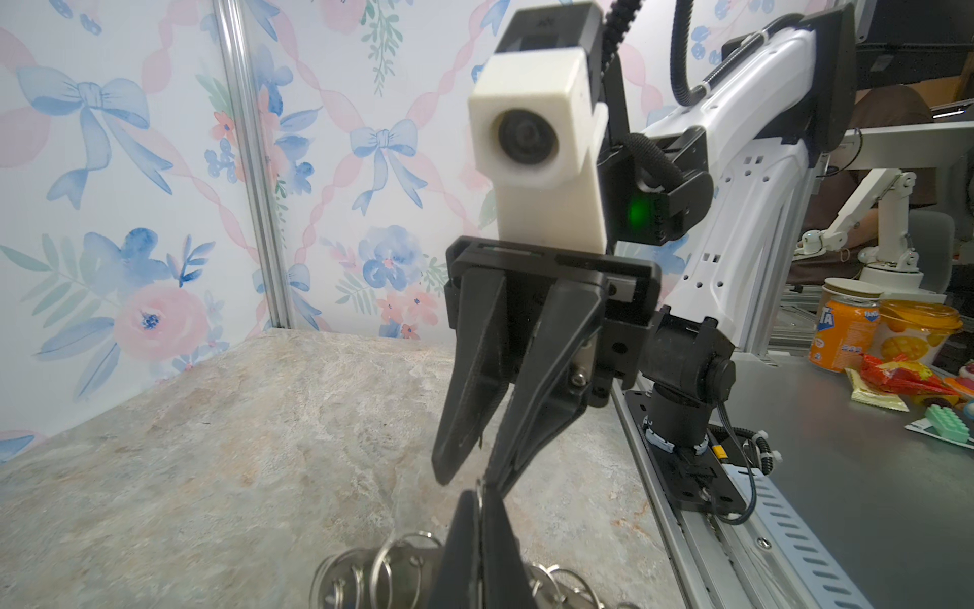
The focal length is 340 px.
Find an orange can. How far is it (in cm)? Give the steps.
Position in the image: (847, 326)
Edges: (835, 371), (854, 296)
Span in the image = sqrt((854 - 835)^2 + (371 - 296)^2) = 77 px
Physical span: about 12.0 cm
Depth = focal length * physical span / span in the image = 340 * 12.0 / 77 = 53.0 cm
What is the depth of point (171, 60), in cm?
56.3
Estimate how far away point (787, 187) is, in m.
0.348
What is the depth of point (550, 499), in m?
0.348
